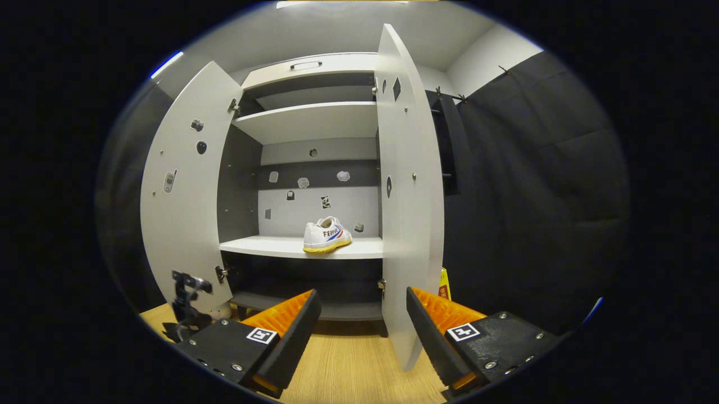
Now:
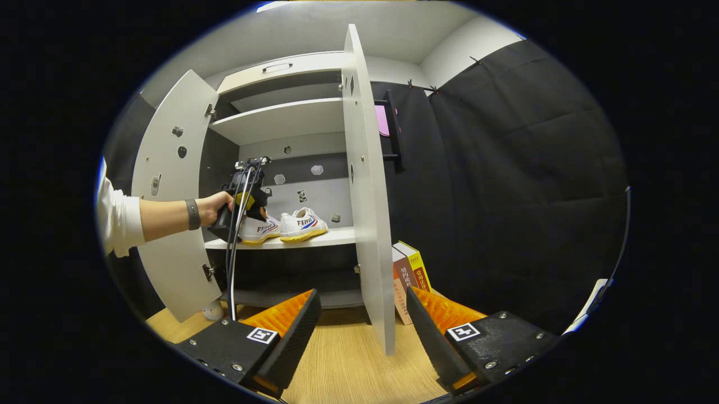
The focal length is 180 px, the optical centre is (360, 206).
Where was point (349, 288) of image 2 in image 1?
[369, 301]
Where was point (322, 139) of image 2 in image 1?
[350, 144]
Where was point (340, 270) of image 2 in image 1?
[362, 282]
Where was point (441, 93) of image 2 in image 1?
[470, 102]
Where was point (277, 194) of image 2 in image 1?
[300, 198]
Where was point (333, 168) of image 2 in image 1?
[360, 175]
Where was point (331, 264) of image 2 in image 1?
[353, 278]
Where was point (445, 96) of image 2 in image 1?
[473, 106]
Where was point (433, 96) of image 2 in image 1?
[462, 105]
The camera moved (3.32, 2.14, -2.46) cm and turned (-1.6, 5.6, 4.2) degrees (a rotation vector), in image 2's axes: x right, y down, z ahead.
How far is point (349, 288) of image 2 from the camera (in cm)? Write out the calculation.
Same point in image 1: (369, 301)
Lens distortion: too large to triangulate
Estimated depth ≈ 49.4 cm
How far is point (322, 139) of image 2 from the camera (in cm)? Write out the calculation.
Same point in image 1: (350, 144)
Lens distortion: too large to triangulate
Estimated depth ≈ 71.3 cm
